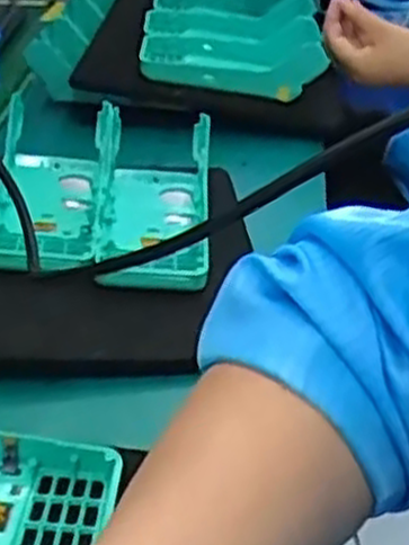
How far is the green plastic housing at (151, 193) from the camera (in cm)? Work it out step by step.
Endpoints: (110, 105), (104, 286)
Real size ≈ 12.9 cm
Size in the image = sqrt((110 - 104)^2 + (286 - 105)^2) = 181 px
Focal length ≈ 890 px
Depth = focal length * real size / size in the image = 890 * 12.9 / 181 = 63.4 cm
